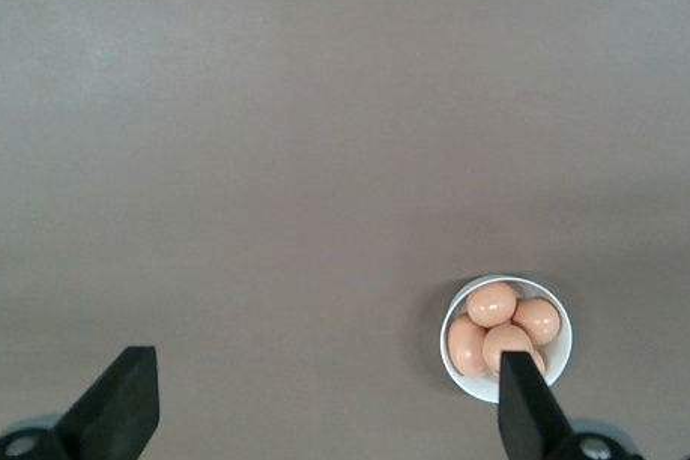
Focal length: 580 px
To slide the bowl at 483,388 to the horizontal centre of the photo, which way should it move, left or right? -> Left.
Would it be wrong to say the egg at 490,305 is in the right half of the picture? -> No.
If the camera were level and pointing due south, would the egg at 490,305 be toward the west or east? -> West.
